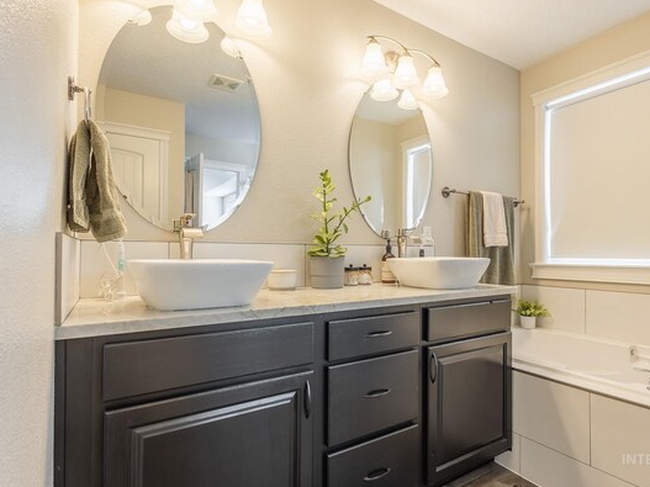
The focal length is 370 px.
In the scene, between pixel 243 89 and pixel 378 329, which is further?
pixel 243 89

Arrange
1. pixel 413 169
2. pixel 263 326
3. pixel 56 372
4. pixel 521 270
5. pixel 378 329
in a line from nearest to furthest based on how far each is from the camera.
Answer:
pixel 56 372 → pixel 263 326 → pixel 378 329 → pixel 413 169 → pixel 521 270

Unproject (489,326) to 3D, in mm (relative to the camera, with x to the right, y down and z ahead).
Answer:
(794, 400, 1735)

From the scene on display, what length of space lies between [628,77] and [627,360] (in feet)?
5.75

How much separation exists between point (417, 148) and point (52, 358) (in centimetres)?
202

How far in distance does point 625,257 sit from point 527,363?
108cm

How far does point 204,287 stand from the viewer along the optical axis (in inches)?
43.2

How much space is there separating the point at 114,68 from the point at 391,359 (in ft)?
5.11

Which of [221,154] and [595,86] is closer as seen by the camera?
[221,154]

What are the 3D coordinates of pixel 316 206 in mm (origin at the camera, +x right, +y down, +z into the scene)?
(-39, -189, 1918)

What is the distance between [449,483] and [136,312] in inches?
63.1

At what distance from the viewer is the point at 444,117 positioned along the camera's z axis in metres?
2.41

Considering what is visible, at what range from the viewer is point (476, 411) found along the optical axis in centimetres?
167

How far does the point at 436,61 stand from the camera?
2.37 meters

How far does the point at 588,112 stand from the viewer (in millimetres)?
2433

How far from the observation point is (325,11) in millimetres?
1985

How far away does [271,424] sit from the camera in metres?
1.16

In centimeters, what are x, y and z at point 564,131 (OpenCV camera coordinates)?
(172, -80, 257)

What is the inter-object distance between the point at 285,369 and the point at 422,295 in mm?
645

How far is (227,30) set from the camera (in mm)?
1720

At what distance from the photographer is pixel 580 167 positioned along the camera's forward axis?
2470mm

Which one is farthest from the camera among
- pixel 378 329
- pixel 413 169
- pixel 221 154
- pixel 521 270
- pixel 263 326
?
pixel 521 270

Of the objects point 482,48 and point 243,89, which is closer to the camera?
point 243,89
